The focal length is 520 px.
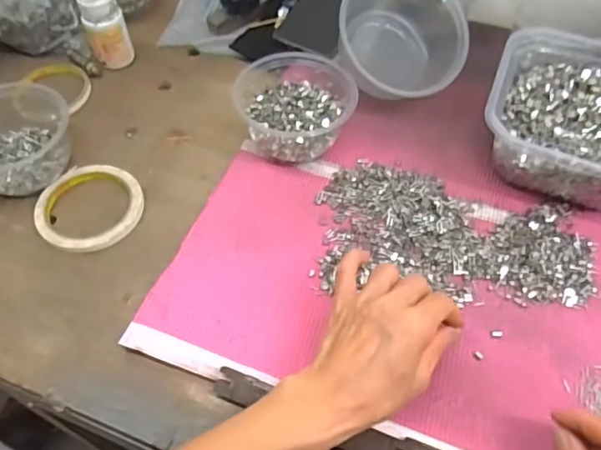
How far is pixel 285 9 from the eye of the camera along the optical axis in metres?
0.65

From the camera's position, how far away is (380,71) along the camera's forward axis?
583 mm

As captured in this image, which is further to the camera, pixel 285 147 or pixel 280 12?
pixel 280 12

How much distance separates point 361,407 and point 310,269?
0.15 metres

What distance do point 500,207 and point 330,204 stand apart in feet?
0.52

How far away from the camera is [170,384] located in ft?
1.33

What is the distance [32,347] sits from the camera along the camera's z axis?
42.1cm

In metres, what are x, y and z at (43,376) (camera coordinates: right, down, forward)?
(-0.201, 0.118, 0.407)

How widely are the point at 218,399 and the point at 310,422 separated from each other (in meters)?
0.11

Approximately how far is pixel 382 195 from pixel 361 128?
92mm

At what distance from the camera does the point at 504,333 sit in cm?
41.6

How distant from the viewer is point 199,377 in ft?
1.33

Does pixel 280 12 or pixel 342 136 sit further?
pixel 280 12

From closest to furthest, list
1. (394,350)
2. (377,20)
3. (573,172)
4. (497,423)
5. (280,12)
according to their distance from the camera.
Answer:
(394,350), (497,423), (573,172), (377,20), (280,12)

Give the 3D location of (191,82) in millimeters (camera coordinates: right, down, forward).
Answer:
(-127, -166, 606)

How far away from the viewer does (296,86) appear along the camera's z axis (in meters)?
0.53

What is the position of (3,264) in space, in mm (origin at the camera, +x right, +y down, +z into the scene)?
(-265, 35, 465)

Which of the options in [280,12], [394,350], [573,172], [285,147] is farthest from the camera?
[280,12]

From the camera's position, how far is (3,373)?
16.08 inches

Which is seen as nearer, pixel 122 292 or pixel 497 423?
pixel 497 423

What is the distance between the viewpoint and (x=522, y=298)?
432 millimetres

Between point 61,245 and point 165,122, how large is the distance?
178 millimetres

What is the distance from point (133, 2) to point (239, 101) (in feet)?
0.87
